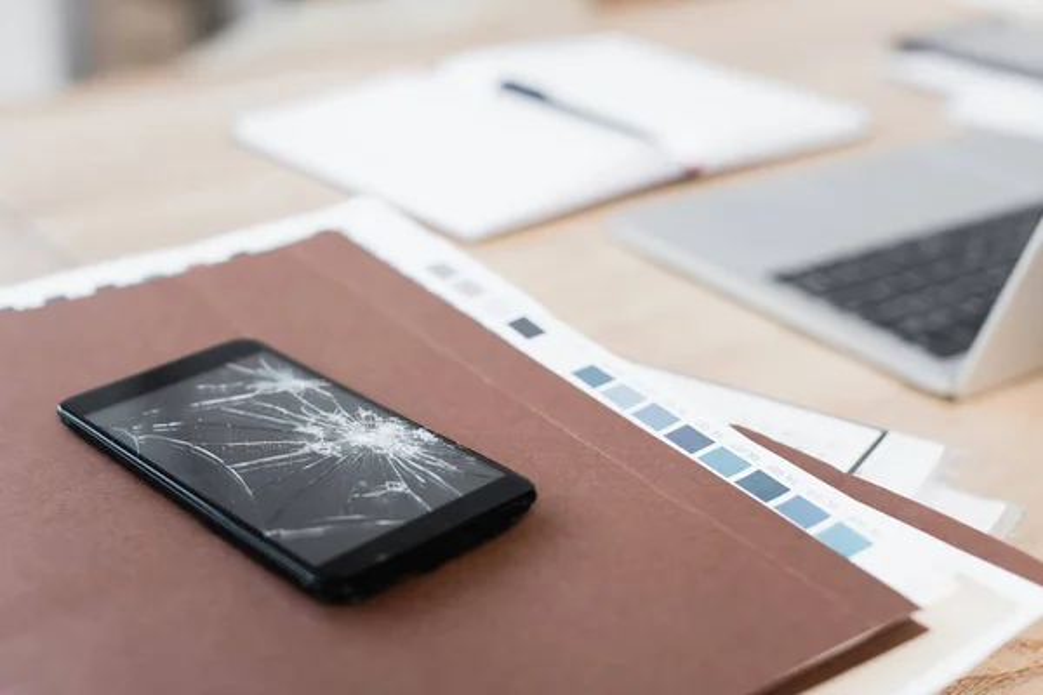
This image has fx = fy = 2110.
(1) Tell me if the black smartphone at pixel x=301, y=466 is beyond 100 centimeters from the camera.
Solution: nope
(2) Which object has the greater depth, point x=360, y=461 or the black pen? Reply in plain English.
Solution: The black pen lies farther out.
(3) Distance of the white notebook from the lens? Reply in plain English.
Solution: The depth is 98.6 centimeters.
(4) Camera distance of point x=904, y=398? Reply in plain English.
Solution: About 77.2 centimeters.
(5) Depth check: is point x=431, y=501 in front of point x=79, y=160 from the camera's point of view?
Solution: yep
